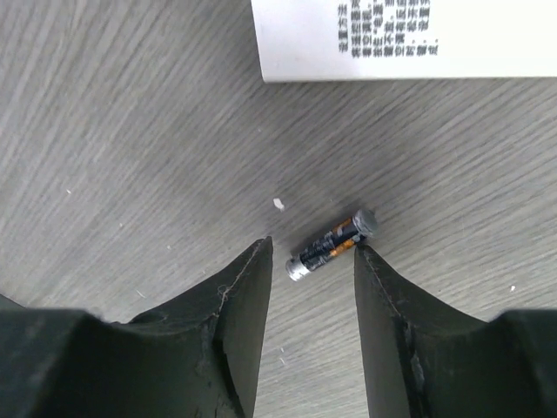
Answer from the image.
Relative to my fingers, the battery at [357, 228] is on my right.
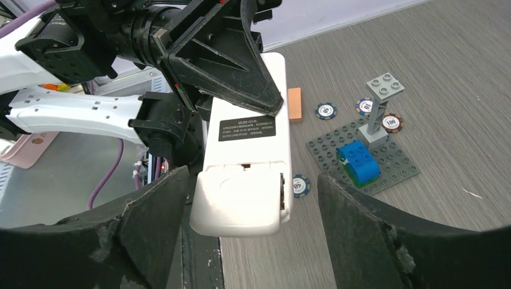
Relative to my fingers, the blue brick is on my right.
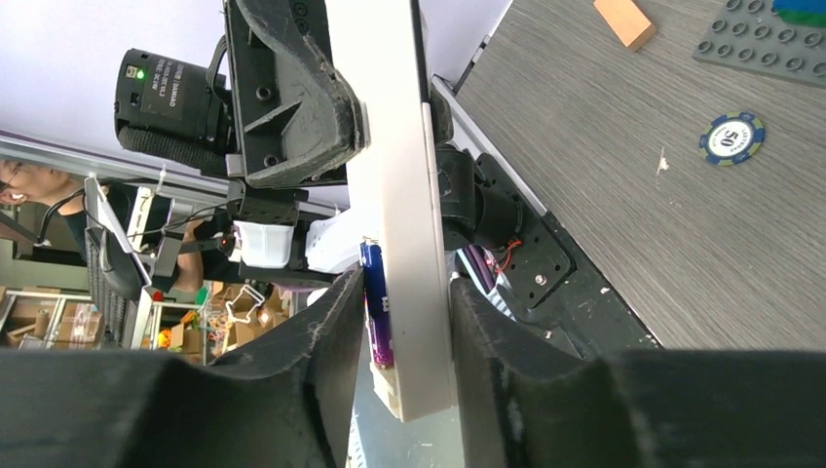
Relative to my fingers, the studded grey plate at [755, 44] is on my right.
